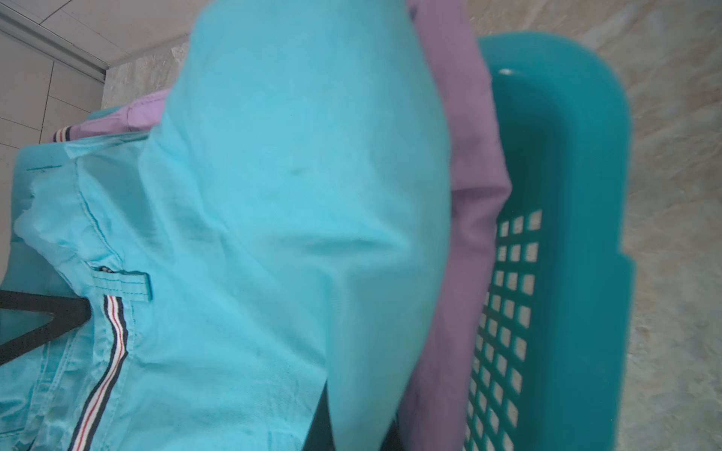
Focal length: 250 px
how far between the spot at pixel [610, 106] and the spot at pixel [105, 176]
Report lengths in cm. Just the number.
21.6
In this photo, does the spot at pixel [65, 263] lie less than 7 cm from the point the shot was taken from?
nope
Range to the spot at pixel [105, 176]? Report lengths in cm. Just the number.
13.6
